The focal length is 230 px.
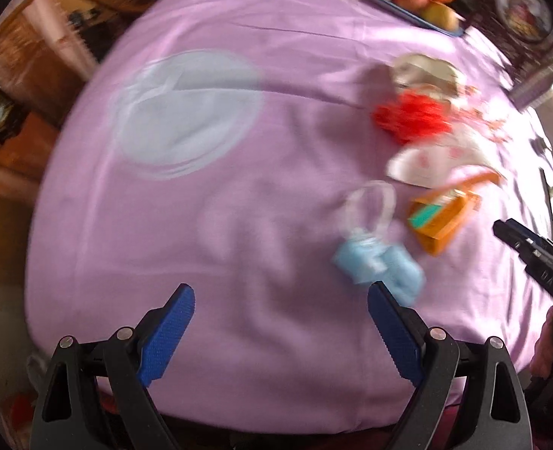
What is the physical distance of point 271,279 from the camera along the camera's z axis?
0.162 metres

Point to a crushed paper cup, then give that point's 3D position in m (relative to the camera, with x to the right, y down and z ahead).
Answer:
(421, 67), at (0.154, -0.168, 0.171)

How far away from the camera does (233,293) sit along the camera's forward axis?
0.158 m

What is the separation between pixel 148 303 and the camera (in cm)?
15.0

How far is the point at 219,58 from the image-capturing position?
194mm

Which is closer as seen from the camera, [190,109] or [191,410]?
[191,410]

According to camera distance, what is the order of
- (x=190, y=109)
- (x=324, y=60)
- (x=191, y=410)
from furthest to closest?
1. (x=324, y=60)
2. (x=190, y=109)
3. (x=191, y=410)

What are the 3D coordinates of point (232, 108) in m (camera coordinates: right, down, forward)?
(-0.039, -0.102, 0.184)

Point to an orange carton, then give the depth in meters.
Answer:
(441,221), 0.155 meters

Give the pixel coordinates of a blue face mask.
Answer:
[379,263]

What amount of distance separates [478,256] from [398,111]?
0.580ft

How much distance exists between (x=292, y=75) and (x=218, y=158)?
11.4cm

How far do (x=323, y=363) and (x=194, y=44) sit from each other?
33.9 cm

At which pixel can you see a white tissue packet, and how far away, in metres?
[428,161], 0.172 metres

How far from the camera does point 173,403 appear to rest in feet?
0.434

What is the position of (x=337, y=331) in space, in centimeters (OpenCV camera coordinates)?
(4.5, 8.0, 15.8)

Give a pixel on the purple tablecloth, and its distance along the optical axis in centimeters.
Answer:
(265,214), 17.0 centimeters

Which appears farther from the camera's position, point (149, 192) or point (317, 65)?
point (317, 65)

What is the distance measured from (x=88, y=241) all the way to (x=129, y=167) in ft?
0.241

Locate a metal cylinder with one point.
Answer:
(535, 89)

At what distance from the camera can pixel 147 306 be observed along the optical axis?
0.149 m

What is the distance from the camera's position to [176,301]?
0.091m

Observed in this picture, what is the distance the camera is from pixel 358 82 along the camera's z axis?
20.0cm
